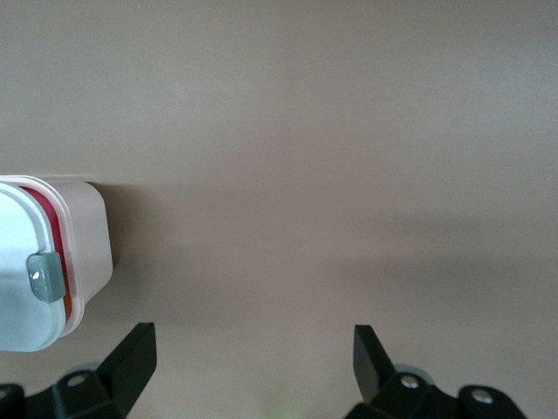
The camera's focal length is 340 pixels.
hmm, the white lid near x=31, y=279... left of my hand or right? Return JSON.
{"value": "left"}
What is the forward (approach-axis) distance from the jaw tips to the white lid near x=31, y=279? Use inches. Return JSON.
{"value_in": 10.5}
